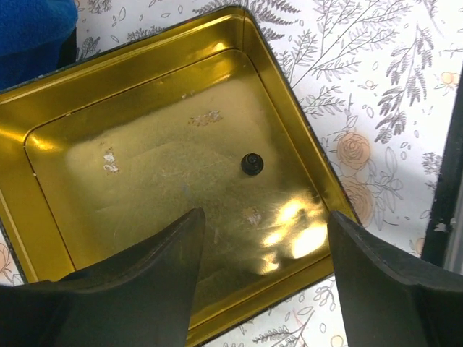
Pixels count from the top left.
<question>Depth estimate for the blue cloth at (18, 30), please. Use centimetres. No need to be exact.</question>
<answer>15 centimeters</answer>
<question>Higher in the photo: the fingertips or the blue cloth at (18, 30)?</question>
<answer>The blue cloth at (18, 30)</answer>
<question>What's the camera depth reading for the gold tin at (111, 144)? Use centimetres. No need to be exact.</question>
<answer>21 centimeters</answer>
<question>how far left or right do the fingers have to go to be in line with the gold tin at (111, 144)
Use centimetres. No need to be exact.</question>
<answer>Left: 11 centimeters</answer>
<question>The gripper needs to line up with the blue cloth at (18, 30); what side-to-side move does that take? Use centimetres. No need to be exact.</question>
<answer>Left: 12 centimeters</answer>
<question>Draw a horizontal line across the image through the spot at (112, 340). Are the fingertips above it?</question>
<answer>Yes</answer>
